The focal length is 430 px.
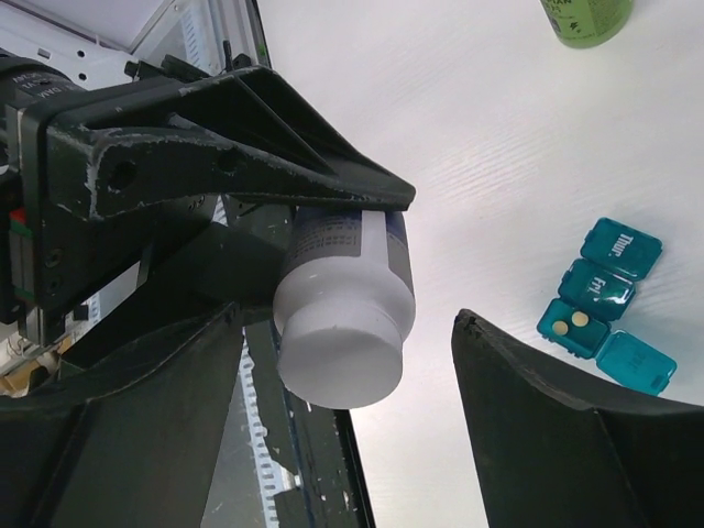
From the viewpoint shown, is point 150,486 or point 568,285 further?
point 568,285

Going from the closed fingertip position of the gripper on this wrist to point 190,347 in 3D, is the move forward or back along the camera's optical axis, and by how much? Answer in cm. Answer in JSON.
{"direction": "back", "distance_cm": 4.6}

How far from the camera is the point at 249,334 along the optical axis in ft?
1.62

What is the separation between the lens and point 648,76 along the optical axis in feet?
0.92

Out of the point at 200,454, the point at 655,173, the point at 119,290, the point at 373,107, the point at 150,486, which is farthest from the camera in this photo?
the point at 119,290

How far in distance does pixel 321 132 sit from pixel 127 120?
8.5 cm

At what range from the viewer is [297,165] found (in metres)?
0.14

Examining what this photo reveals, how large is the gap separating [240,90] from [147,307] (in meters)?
0.08

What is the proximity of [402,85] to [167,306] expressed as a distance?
31.8 cm

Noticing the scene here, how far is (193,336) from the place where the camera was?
0.364 feet

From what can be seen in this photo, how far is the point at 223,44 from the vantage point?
552 mm

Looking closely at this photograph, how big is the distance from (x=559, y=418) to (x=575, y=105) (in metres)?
0.30

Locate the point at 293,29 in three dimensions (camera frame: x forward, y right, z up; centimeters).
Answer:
(48.9, -6.9, 26.8)

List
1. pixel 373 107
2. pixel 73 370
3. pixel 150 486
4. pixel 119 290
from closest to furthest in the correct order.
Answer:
pixel 150 486
pixel 73 370
pixel 373 107
pixel 119 290

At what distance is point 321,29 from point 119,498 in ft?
1.60

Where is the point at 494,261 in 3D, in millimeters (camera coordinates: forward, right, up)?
(334, 109, 2)

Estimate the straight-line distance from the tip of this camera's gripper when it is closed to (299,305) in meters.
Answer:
0.02

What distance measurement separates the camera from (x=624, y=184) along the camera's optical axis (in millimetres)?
284

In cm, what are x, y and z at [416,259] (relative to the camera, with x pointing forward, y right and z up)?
(37.5, 5.4, 0.4)

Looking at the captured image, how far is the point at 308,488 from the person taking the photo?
1.409 feet

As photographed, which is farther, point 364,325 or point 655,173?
point 655,173

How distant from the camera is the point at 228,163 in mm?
124

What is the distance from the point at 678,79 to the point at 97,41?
0.75 metres

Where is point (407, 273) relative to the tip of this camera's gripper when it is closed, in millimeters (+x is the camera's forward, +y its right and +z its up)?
(3, 22, 15)

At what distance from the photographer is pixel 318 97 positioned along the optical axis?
458 millimetres

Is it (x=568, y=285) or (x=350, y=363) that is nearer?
(x=350, y=363)

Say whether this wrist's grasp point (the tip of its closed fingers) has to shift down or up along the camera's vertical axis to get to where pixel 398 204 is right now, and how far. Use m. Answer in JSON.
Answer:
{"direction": "up", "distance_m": 0.041}
